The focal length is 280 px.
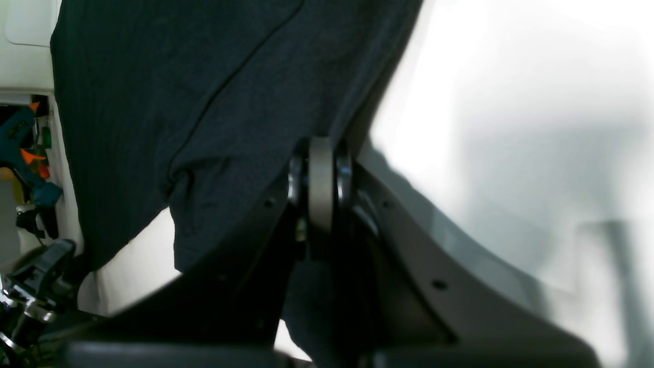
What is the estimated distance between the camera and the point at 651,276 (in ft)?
0.269

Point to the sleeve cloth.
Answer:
(178, 77)
